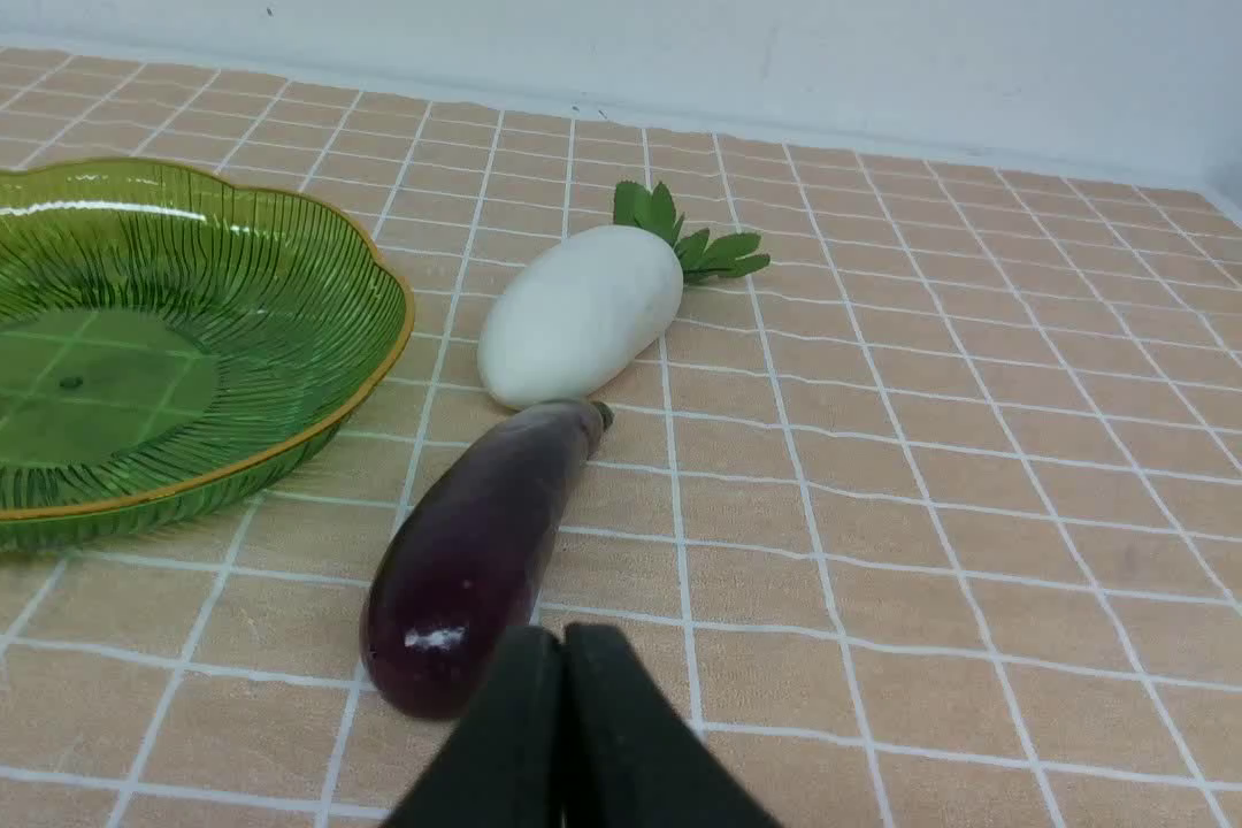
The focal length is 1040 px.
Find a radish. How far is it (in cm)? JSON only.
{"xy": [582, 314], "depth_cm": 40.6}
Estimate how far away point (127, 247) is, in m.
0.467
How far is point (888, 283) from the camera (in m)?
0.560
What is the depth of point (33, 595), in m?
0.312
